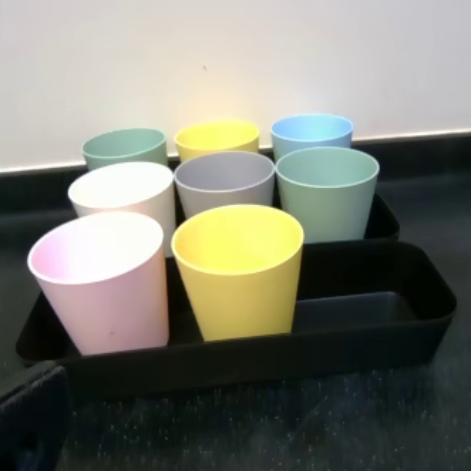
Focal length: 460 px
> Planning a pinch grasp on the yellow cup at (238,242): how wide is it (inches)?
2.4 inches.
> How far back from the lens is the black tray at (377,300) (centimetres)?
33.7 centimetres.
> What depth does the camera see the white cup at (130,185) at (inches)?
14.1 inches.
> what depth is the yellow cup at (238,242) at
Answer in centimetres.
29.6 centimetres.
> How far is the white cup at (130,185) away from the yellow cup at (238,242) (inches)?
4.6 inches.
